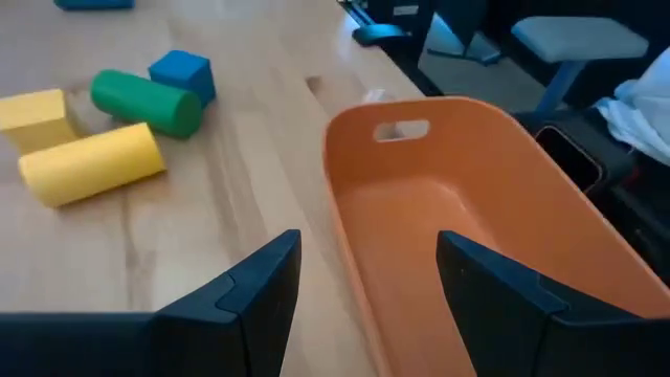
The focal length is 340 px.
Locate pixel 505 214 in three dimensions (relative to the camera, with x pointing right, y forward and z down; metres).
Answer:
(0.095, 0.191, 0.013)

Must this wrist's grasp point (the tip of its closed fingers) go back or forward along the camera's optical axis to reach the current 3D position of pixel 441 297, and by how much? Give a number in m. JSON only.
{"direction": "forward", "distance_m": 0.064}

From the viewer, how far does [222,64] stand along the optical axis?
287 millimetres

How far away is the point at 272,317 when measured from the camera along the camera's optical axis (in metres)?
0.077

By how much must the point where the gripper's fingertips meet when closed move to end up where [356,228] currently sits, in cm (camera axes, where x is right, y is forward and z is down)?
(0.1, 8.6, 0.2)

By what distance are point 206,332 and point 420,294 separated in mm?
144

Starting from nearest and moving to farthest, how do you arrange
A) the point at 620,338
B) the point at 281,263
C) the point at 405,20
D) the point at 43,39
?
the point at 620,338 → the point at 281,263 → the point at 43,39 → the point at 405,20

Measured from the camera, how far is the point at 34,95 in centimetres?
19.0

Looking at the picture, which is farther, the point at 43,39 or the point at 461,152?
the point at 43,39

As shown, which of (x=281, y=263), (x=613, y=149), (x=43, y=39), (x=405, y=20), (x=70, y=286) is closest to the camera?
(x=281, y=263)

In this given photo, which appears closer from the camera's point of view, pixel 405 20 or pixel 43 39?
pixel 43 39

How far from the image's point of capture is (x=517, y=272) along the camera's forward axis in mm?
75

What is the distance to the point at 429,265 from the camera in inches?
7.30

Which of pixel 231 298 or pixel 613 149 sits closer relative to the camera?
pixel 231 298

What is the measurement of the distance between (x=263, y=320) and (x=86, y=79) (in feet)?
0.907

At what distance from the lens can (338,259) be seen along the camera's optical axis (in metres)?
0.181

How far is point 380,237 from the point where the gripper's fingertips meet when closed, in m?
0.086

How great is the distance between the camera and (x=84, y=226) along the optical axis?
0.580ft

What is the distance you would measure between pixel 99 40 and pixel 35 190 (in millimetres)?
188

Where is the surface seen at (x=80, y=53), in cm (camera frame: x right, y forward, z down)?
(-20.9, 27.2, -11.2)

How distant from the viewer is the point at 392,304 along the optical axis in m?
0.168

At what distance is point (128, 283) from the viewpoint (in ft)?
0.527

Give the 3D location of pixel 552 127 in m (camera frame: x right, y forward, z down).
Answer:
(0.123, 0.192, -0.037)

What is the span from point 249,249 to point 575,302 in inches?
5.83

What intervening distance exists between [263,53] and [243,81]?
0.046 meters

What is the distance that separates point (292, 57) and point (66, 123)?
7.23 inches

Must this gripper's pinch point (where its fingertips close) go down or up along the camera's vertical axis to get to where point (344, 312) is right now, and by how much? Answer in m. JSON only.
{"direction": "down", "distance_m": 0.039}
